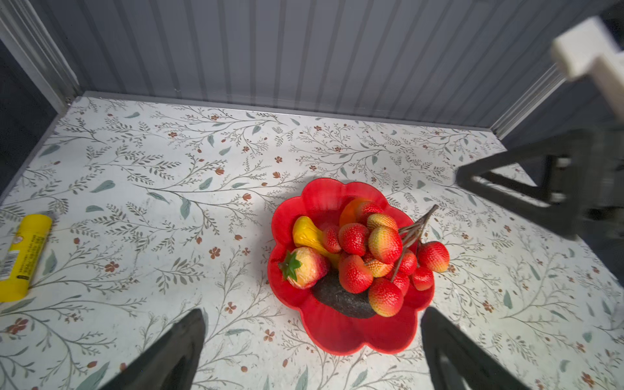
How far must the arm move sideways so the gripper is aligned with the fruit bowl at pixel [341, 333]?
It comes to 1.6 in right.
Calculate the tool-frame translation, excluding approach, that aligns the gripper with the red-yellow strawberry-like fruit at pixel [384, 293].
You'd move 3.3 in right and 4.6 in down.
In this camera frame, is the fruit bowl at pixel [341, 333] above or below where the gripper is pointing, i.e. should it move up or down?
Should be down.
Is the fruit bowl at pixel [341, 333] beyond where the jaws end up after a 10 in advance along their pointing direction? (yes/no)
no
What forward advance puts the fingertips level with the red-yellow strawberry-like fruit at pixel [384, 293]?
Close to 4.5 in.
